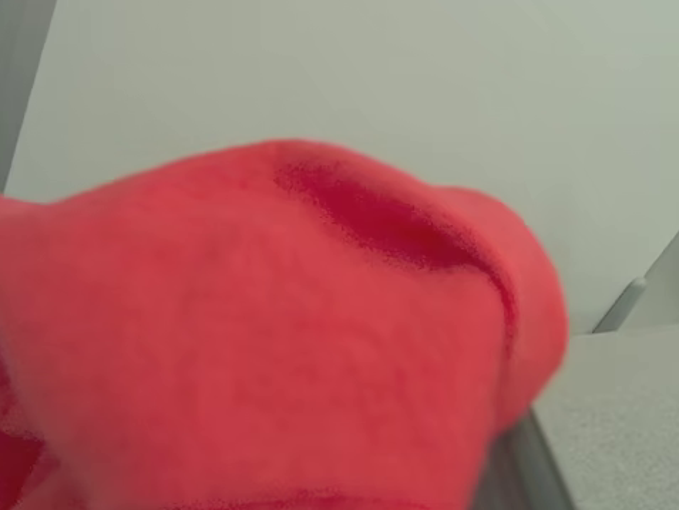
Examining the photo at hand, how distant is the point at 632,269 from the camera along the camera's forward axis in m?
1.125

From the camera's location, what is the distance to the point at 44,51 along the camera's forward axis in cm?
48.8

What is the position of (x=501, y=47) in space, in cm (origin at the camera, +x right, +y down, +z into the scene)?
(16.2, -20.6, 67.0)

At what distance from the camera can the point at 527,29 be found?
0.668 meters

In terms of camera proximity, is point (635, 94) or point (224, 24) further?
point (635, 94)

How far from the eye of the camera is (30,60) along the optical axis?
48.9 cm

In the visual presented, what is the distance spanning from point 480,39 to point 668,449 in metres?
0.393

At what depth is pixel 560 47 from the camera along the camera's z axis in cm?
70.7

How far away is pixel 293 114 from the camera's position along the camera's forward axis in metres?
0.616

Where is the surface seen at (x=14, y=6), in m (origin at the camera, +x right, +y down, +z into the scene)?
(-0.215, -0.165, 0.461)

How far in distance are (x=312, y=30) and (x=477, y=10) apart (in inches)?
6.63

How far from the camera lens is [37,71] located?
496mm

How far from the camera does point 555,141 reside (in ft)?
2.659

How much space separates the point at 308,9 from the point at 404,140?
190 millimetres

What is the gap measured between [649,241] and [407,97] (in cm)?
61.9

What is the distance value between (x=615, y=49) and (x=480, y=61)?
189 mm

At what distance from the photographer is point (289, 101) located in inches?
23.76

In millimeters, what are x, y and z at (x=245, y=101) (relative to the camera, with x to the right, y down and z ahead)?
(-79, -129, 584)

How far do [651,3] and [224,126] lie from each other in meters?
0.487
